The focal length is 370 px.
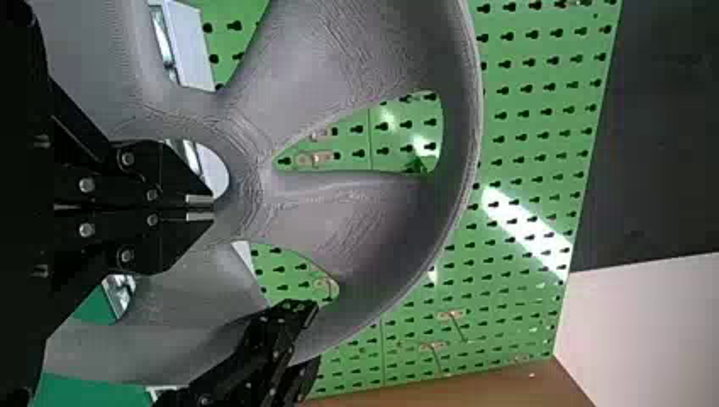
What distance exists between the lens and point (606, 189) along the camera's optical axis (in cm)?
93.3

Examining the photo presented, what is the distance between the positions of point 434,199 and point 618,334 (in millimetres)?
1341

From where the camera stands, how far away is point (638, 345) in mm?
1204

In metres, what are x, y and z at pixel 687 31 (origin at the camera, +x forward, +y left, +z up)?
(0.790, -0.715, 0.380)

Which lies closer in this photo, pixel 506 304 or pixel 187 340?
pixel 187 340

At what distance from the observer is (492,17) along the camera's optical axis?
67.1 cm

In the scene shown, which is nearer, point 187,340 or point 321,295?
point 187,340

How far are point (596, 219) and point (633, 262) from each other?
0.218 metres

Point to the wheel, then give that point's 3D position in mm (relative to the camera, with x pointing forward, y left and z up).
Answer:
(365, 211), at (189, -4, -3)

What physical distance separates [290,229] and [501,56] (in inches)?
26.41

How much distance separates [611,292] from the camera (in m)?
1.098

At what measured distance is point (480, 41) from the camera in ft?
2.251

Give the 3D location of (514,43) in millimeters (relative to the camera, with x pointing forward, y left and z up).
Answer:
(694, -298, 311)

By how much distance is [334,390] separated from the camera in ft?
3.292

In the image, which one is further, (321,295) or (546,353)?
(546,353)

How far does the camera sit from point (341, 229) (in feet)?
0.627

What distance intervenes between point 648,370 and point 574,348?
0.345 meters

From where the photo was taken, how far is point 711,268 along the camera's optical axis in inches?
43.68
